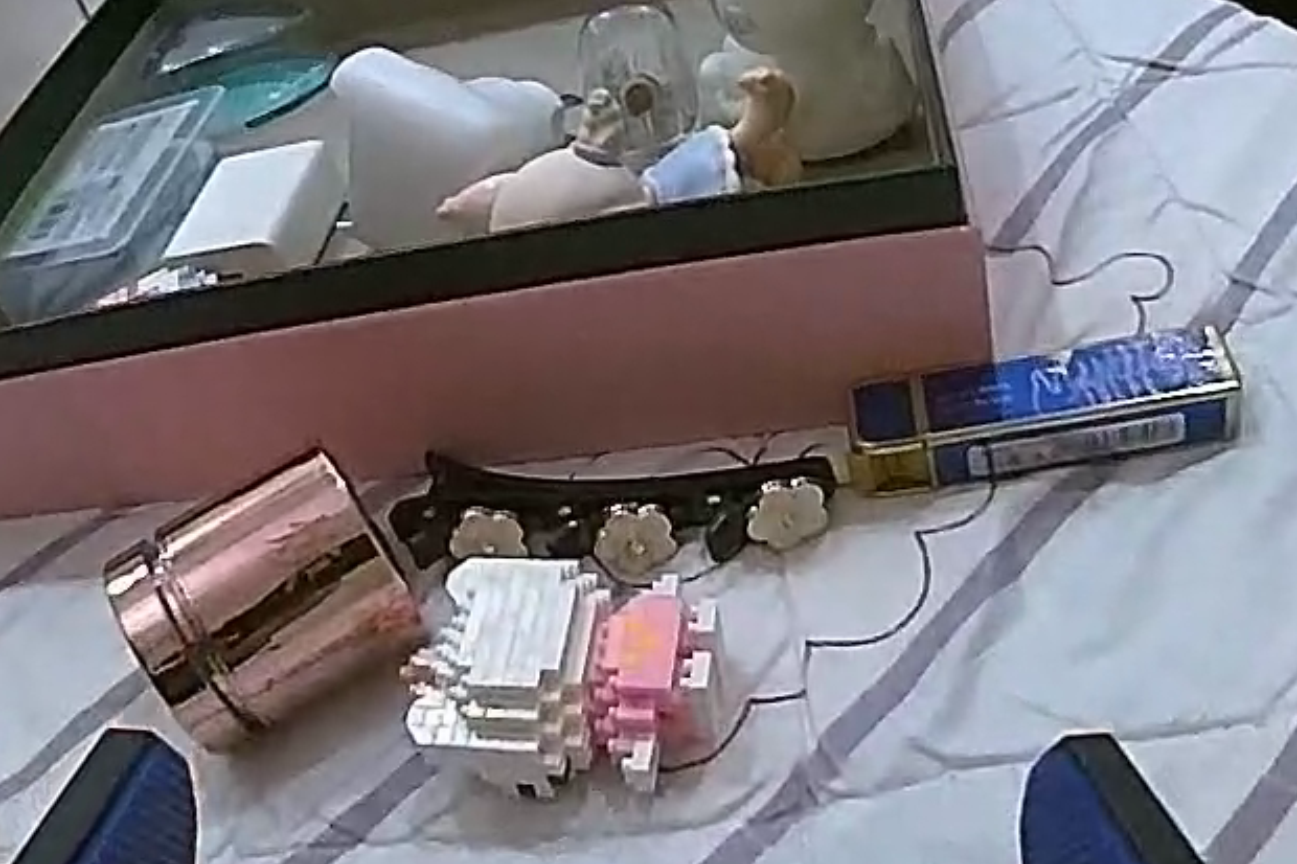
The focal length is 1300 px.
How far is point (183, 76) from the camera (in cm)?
42.7
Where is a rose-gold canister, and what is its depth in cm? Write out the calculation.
Pixel: (260, 603)
Edge pixels: (210, 502), (317, 699)
Apparent size = √((317 − 210)² + (699 − 502)²) = 224 px
Physical size ≈ 4.3 cm
Depth = focal length × physical size / apparent size = 1300 × 4.3 / 224 = 25.0 cm
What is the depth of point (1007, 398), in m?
0.245
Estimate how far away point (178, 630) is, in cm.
23.0
